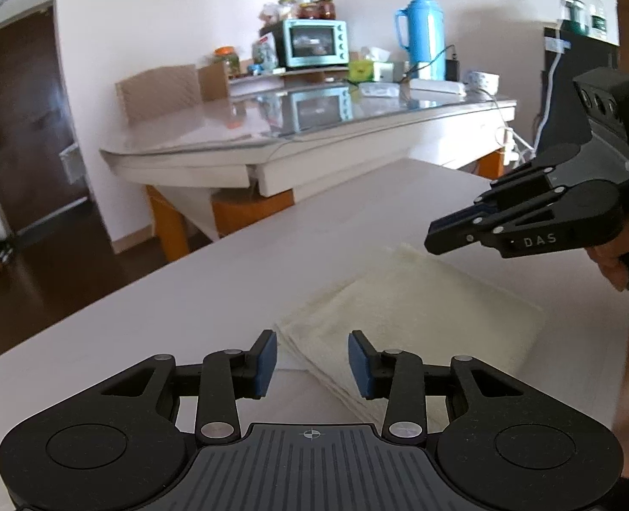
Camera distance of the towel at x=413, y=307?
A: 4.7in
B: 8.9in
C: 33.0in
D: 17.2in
B
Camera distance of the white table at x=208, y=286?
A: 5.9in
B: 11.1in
B
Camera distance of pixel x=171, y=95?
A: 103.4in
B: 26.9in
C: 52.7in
C
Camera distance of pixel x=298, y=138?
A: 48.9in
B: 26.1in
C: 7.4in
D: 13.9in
D
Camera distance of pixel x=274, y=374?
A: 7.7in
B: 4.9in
A
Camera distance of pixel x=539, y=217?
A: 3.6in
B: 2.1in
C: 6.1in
C
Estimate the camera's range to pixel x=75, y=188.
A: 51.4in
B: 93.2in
B
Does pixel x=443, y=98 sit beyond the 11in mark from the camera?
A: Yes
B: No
A
